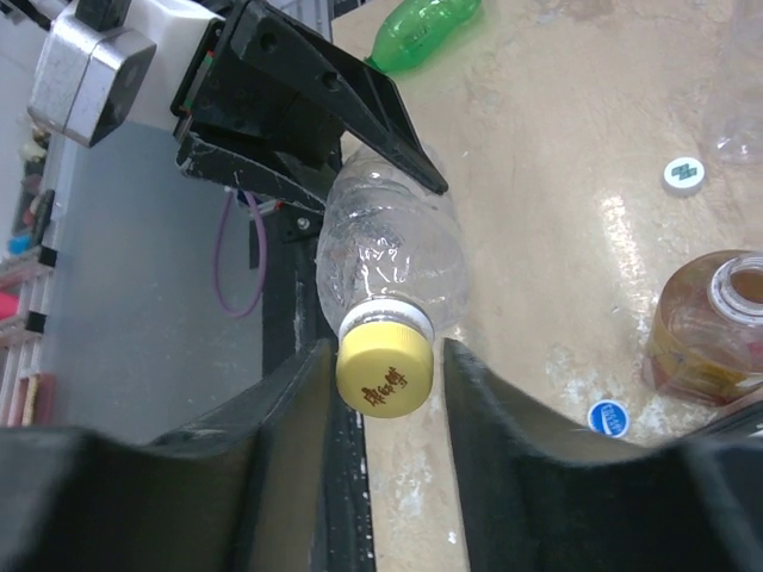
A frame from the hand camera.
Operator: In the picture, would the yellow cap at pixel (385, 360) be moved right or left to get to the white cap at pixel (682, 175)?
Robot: right
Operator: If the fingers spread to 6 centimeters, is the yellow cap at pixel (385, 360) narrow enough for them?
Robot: yes
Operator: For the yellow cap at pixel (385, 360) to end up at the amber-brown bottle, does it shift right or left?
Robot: right
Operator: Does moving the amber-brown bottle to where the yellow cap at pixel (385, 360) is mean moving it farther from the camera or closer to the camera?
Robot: closer
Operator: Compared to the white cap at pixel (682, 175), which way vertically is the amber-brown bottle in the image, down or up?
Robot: down
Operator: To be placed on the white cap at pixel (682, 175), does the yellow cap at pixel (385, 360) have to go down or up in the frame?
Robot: up
